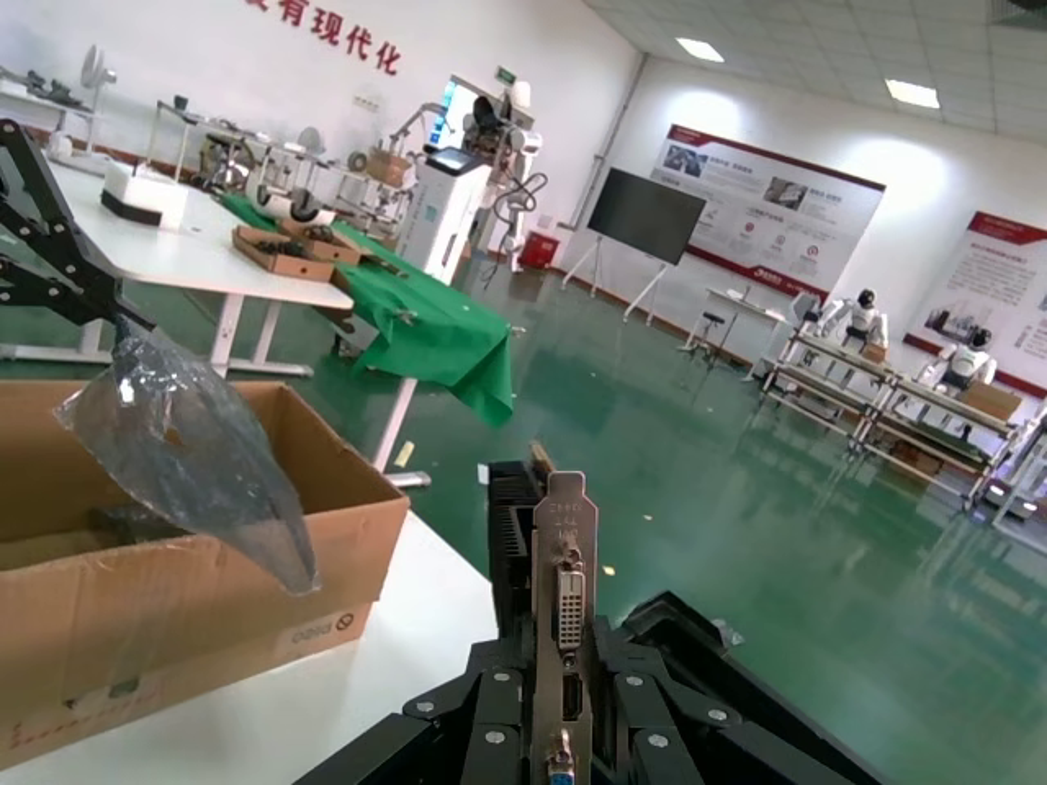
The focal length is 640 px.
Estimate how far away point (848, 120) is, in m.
6.336
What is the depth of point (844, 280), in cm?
638.4
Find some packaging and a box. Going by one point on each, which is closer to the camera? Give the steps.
Packaging: at (386, 167), depth ≈ 595.5 cm
Box: at (118, 633), depth ≈ 42.3 cm
Compare the depths: 42.3 < 595.5
Closer: box
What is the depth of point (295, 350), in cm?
327.0
